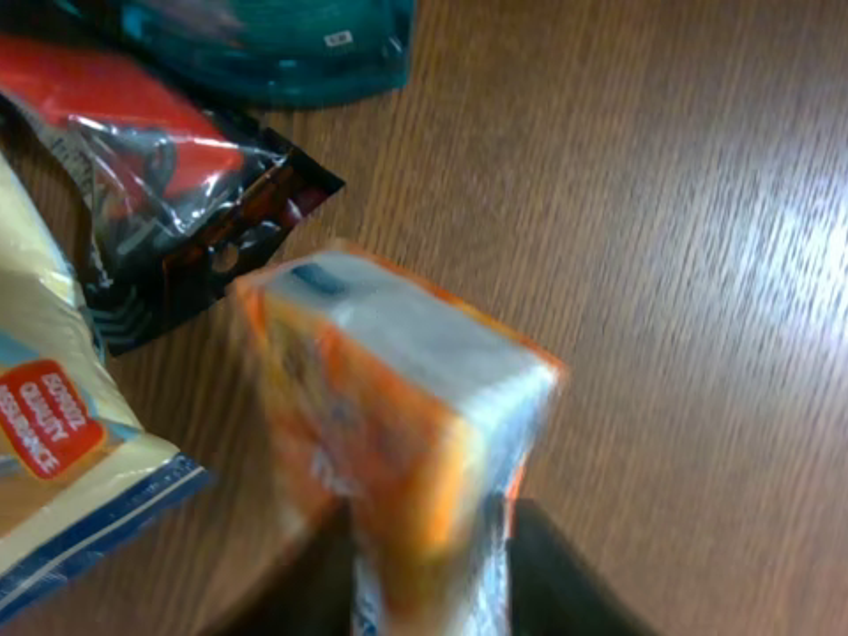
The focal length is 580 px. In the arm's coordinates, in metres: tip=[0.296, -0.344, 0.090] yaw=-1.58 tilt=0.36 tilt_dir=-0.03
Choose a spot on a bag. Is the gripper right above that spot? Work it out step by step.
Bag: at (20, 474)
Going straight down, the gripper lands at: (428, 400)
Error right in the picture: about -0.089 m
Error up in the picture: about -0.002 m
Picture right, in the arm's axes = (cos(yaw), sin(yaw)) = (cos(-1.58), sin(-1.58)) = (-0.009, -1.000)
Picture up, in the arm's axes = (-sin(yaw), cos(yaw)) = (1.000, -0.009)
Move = error right * picture right + error up * picture up = -0.089 * (-0.009, -1.000) + (-0.002) * (1.000, -0.009) = (-0.001, 0.089) m
New position = tip + move = (0.296, -0.344) + (-0.001, 0.089) = (0.295, -0.255) m
Distance to move = sqrt((-0.001)^2 + 0.089^2) = 0.089 m
Lined up (within 0.02 m)? 0.089 >= 0.02, so no
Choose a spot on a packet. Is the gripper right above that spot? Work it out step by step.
Packet: at (200, 188)
Going straight down, the gripper lands at: (428, 400)
Error right in the picture: about -0.068 m
Error up in the picture: about 0.067 m
Picture right, in the arm's axes = (cos(yaw), sin(yaw)) = (cos(-1.58), sin(-1.58)) = (-0.009, -1.000)
Picture up, in the arm's axes = (-sin(yaw), cos(yaw)) = (1.000, -0.009)
Move = error right * picture right + error up * picture up = -0.068 * (-0.009, -1.000) + 0.067 * (1.000, -0.009) = (0.068, 0.067) m
New position = tip + move = (0.296, -0.344) + (0.068, 0.067) = (0.364, -0.277) m
Distance to move = sqrt(0.068^2 + 0.067^2) = 0.095 m
Lined up (within 0.02 m)? 0.095 >= 0.02, so no
